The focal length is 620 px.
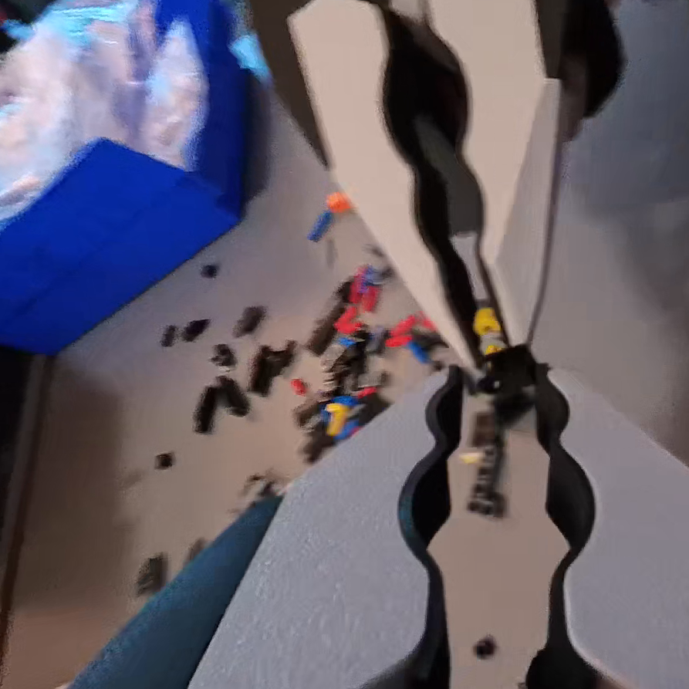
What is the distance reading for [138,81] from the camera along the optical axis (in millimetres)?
532

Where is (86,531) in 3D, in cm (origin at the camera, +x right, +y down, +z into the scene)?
(-17.5, 14.1, 48.9)

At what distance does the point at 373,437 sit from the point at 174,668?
0.158 ft

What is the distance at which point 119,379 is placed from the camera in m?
0.547

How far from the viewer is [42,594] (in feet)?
1.628

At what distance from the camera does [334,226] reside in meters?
0.427

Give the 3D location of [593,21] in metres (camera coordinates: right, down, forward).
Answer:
(0.066, -0.081, 0.162)

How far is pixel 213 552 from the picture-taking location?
8.8cm

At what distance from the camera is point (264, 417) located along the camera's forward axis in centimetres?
39.8

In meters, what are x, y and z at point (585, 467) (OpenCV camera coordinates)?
(0.038, 0.020, 0.091)

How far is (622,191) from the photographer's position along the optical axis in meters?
0.276

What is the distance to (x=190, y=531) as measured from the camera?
0.402m

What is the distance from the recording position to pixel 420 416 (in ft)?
0.367
